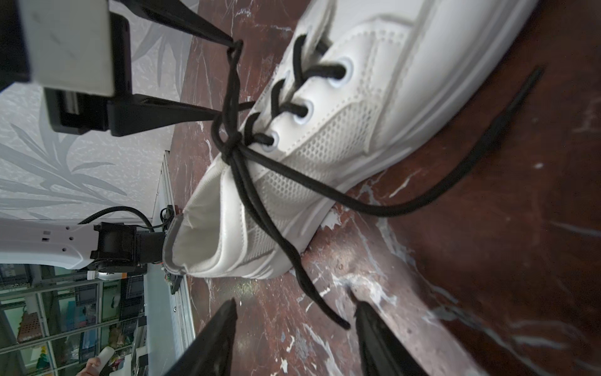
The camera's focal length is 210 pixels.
How far is the small knot located at [231, 144] in front of your fingers, counting only the gripper's forward direction (cm)?
about 3.3cm
For the next grasp on the small knot located at [231, 144], shift left or shift right?
left
What up/down adjustment of the end effector, in its own frame, centers it on the small knot located at [231, 144] (cm)?
up 6.2cm
